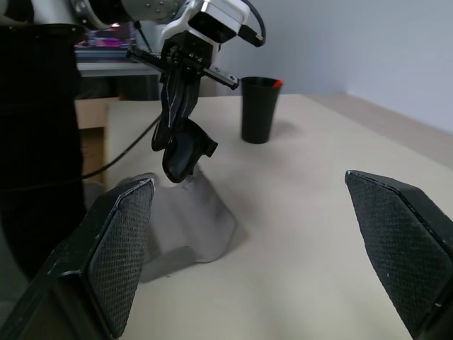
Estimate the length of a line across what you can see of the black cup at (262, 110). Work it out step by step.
Real size ≈ 5.8 cm
Edge pixels: (243, 110), (274, 110)
Size in the image = 274 - 243 = 31 px
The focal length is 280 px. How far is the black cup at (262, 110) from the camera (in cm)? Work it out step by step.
Distance from the camera = focal length · real size / size in the image = 280 · 5.8 / 31 = 52.4 cm
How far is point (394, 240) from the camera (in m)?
0.074
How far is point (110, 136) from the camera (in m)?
0.588
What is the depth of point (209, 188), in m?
0.397
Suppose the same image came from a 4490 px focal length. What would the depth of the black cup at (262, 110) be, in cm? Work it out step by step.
Distance from the camera = focal length · real size / size in the image = 4490 · 5.8 / 31 = 840.1 cm
